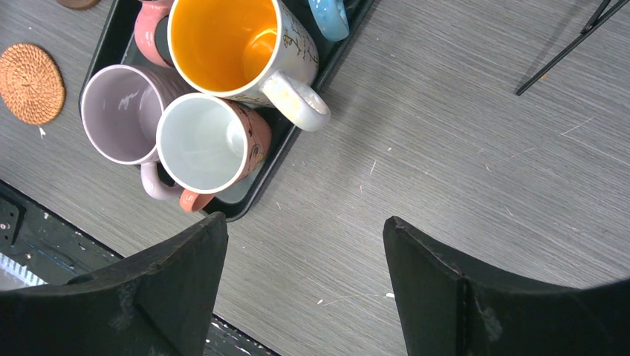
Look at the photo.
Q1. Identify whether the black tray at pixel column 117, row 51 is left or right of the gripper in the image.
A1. left

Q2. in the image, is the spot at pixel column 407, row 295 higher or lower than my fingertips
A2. lower

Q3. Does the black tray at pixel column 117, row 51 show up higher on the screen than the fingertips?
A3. yes

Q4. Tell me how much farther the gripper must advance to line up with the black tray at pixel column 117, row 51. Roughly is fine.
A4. 27 cm

